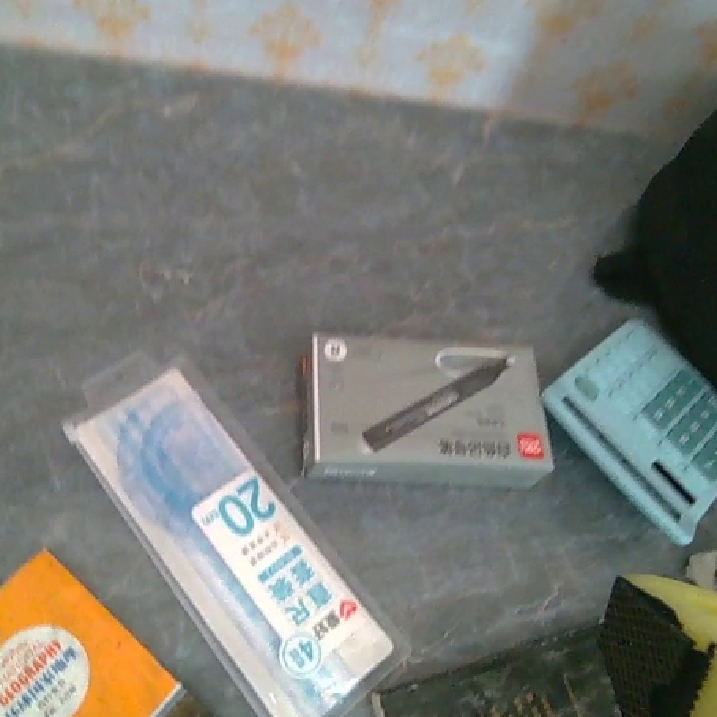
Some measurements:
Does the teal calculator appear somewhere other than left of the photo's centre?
yes

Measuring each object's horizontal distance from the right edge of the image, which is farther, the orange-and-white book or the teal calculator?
the orange-and-white book

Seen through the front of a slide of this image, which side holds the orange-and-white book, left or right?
left

